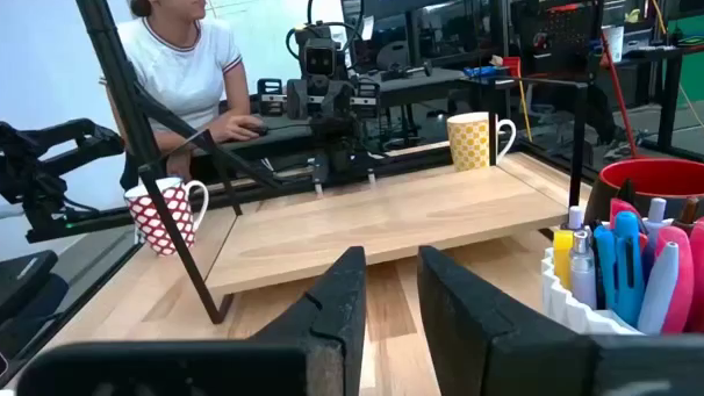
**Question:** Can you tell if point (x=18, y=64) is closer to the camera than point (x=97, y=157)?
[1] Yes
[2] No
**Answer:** [2] No

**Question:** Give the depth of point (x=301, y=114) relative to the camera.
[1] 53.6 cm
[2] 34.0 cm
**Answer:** [1] 53.6 cm

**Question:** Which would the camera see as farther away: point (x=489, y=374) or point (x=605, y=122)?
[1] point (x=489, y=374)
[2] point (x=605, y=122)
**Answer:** [2] point (x=605, y=122)

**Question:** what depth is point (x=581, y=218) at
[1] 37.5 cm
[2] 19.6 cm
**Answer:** [2] 19.6 cm

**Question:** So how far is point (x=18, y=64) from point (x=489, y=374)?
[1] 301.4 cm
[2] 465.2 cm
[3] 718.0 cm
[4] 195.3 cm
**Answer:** [1] 301.4 cm

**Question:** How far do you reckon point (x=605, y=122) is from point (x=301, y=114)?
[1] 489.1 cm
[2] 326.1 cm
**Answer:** [2] 326.1 cm

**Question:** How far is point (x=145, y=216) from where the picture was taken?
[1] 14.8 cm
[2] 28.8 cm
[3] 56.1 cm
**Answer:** [3] 56.1 cm

